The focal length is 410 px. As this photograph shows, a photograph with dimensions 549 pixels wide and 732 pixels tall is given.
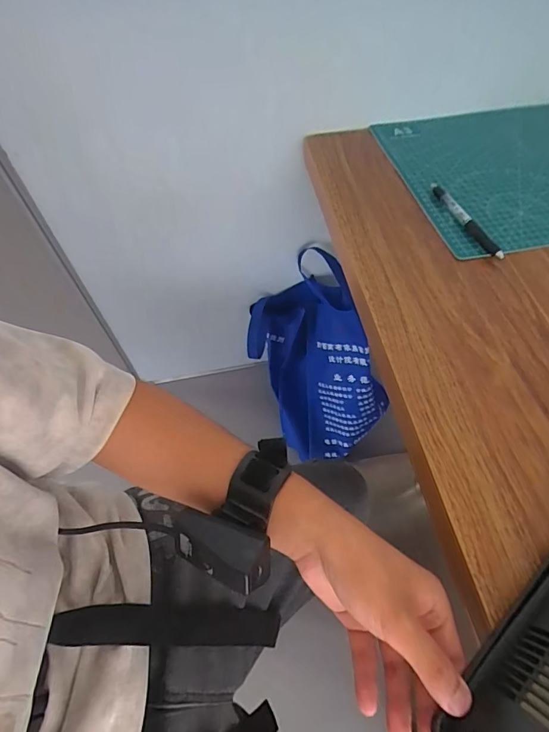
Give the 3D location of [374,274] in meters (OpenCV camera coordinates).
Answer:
(0.109, -0.101, 0.450)

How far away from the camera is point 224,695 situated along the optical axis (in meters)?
0.40

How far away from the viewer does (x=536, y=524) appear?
308 millimetres

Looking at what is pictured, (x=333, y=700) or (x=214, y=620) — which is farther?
(x=333, y=700)

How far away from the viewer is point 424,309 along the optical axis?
421 mm

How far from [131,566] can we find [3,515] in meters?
0.16

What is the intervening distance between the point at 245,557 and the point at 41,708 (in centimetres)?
23.1

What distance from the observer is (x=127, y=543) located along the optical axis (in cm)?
42.5

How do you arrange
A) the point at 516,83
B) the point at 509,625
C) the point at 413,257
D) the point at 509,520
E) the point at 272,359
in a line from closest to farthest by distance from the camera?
the point at 509,625 < the point at 509,520 < the point at 413,257 < the point at 516,83 < the point at 272,359

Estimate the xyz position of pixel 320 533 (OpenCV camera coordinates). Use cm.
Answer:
(3.0, 11.0, 27.0)

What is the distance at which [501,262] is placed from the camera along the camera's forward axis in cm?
45.9

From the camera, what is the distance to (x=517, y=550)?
0.975 ft

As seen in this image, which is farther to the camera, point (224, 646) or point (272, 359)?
point (272, 359)

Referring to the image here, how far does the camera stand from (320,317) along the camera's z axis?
923 millimetres

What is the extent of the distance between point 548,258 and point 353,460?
2.452 feet

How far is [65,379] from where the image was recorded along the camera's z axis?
0.31m

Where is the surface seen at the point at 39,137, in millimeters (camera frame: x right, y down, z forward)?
(-397, -386, 693)

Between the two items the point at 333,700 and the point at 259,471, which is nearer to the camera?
the point at 259,471

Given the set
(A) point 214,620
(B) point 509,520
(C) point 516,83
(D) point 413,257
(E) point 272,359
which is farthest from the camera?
(E) point 272,359

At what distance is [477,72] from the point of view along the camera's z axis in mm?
702

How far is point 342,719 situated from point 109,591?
2.253ft

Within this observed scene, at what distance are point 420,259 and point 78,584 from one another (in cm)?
48.1

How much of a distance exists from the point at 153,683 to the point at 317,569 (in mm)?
244
